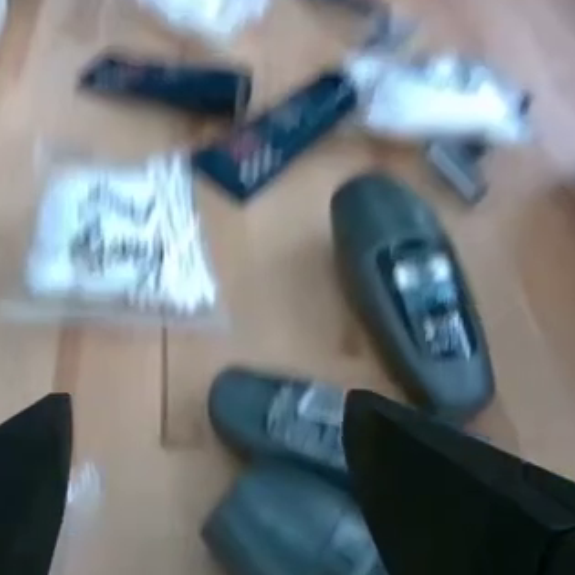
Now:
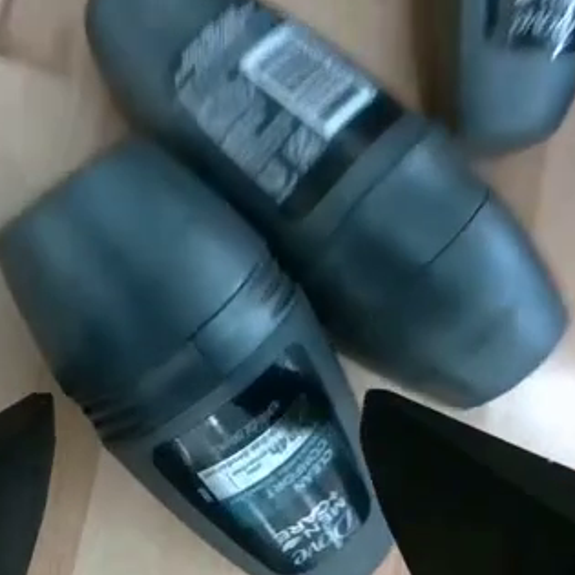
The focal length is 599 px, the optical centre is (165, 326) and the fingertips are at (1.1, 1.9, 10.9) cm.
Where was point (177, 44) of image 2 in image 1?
[262, 411]
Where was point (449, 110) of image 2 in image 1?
[425, 400]
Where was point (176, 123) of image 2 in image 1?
[277, 448]
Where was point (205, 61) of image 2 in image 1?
[278, 415]
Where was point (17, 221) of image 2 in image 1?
[213, 515]
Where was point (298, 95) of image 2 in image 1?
[333, 414]
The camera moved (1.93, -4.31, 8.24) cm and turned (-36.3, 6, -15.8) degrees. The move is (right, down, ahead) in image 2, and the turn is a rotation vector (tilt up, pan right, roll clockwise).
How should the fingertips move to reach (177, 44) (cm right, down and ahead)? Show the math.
Same point in image 1: (262, 411)
Lens distortion: small
Corrected for the turn = (262, 411) rotated by (36.3, -6, 15.8) degrees = (232, 29)
Disparity in x = 232 - 177 = 55 px
Pixels from centre = 232 - 165 = 67 px
Depth = (focal length × move right - pixels from centre × move ahead) / disparity = (599 × 1.93 - 67 × 8.24) / 55 = (1156.07 - 552.08) / 55 = 603.99 / 55 = 11.0 cm
Right of the camera = (x - centre x) × depth / focal length = (177 - 165) × 11.0 / 599 = 0.2 cm
Down from the camera = (y - centre y) × depth / focal length = (44 - 326) × 11.0 / 599 = -5.2 cm
Offset = (right, down, depth) - fingertips = (0.2, -5.2, 11.0) - (1.1, 1.9, 10.9) = (-0.9, -7.1, 0.1) cm
Between the fingers? no
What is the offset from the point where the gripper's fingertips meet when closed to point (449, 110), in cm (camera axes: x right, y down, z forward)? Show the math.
Same point in image 1: (425, 400)
Lens distortion: small
Corrected for the turn = (425, 400) rotated by (36.3, -6, 15.8) degrees = (397, 71)
Disparity in x = 397 - 449 = -52 px
Pixels from centre = 397 - 165 = 232 px
Depth = (focal length × move right - pixels from centre × move ahead) / disparity = (599 × 1.93 - 232 × 8.24) / (-52) = (1156.07 - 1911.68) / (-52) = -755.61 / (-52) = 14.5 cm
Right of the camera = (x - centre x) × depth / focal length = (449 - 165) × 14.5 / 599 = 6.9 cm
Down from the camera = (y - centre y) × depth / focal length = (110 - 326) × 14.5 / 599 = -5.2 cm
Offset = (right, down, depth) - fingertips = (6.9, -5.2, 14.5) - (1.1, 1.9, 10.9) = (5.8, -7.1, 3.6) cm
Between the fingers? no
